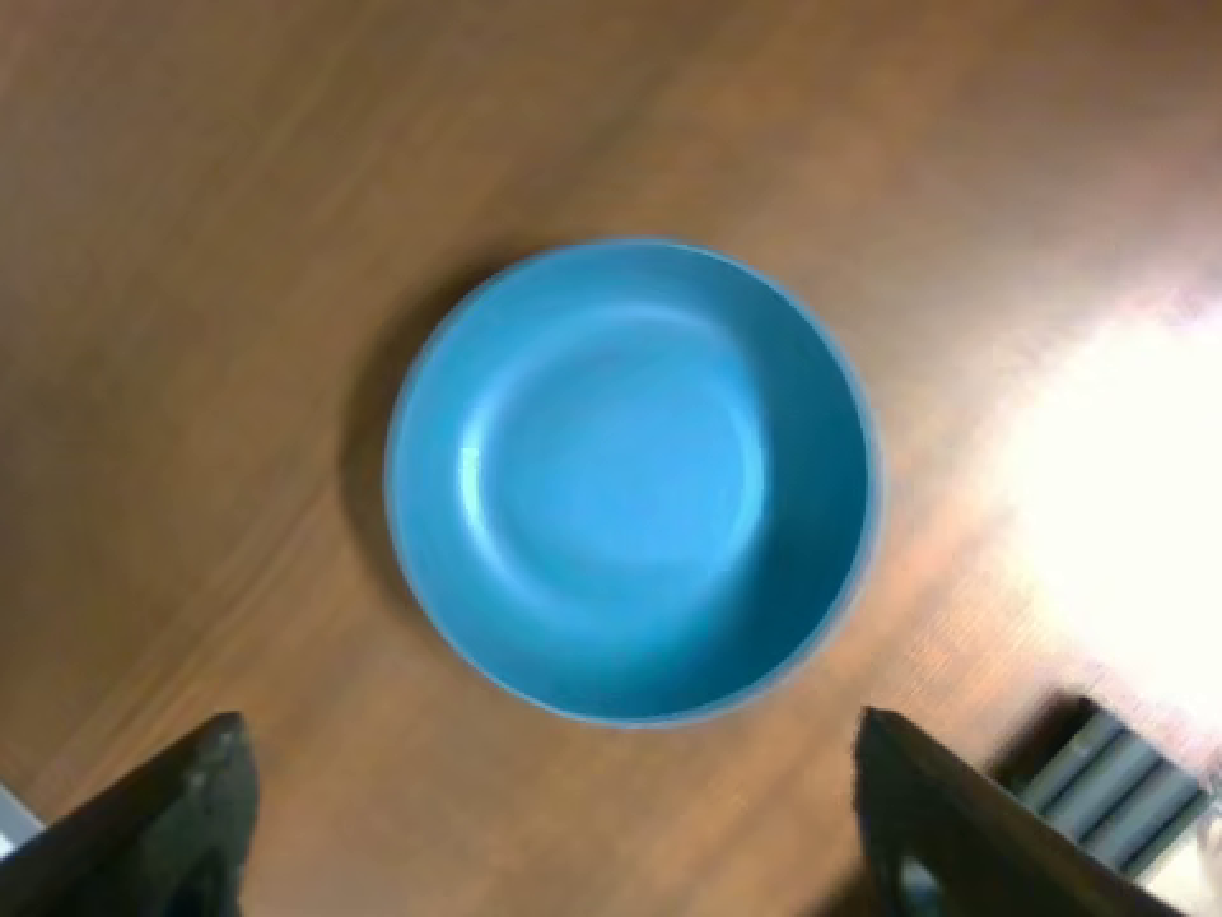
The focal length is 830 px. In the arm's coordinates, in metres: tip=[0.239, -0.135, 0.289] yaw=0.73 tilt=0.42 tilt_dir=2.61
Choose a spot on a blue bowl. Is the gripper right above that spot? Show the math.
Blue bowl: pixel (632, 462)
Spot straight below the gripper: (626, 510)
Error right in the picture ≈ 0.002 m
Error up in the picture ≈ 0.023 m
Picture right, in the arm's axes = (cos(yaw), sin(yaw)) = (cos(0.73), sin(0.73)) = (0.745, 0.667)
Picture up, in the arm's axes = (-sin(yaw), cos(yaw)) = (-0.667, 0.745)
Move = error right × picture right + error up × picture up = 0.002 × (0.745, 0.667) + 0.023 × (-0.667, 0.745) = (-0.014, 0.018) m
Target = tip + move = (0.239, -0.135) + (-0.014, 0.018) = (0.225, -0.117) m
Distance to move = √((-0.014)² + 0.018²) = 0.023 m
Lined up (within 0.02 m)? 0.023 ≥ 0.02, so no
